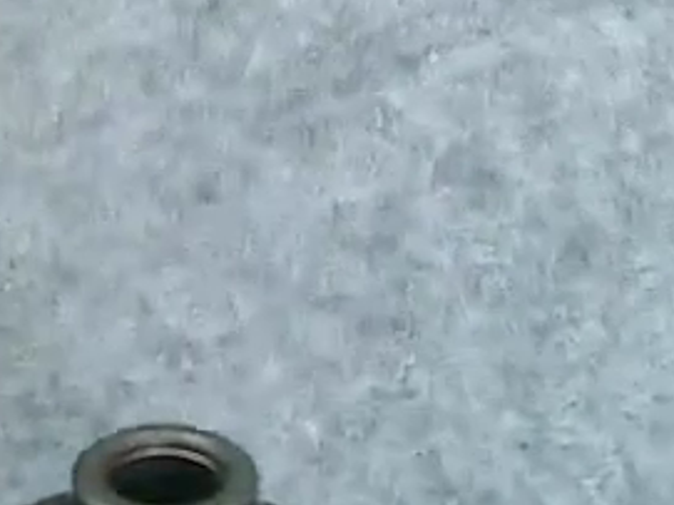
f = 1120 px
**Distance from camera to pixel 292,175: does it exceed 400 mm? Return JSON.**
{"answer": false}

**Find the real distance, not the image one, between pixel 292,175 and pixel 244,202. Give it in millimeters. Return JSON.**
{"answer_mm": 9}

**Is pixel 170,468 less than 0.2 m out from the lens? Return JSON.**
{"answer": true}

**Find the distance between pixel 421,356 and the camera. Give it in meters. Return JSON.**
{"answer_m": 0.167}

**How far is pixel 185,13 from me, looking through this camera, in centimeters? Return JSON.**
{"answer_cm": 18.7}

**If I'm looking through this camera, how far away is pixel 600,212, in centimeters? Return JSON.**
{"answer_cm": 17.2}

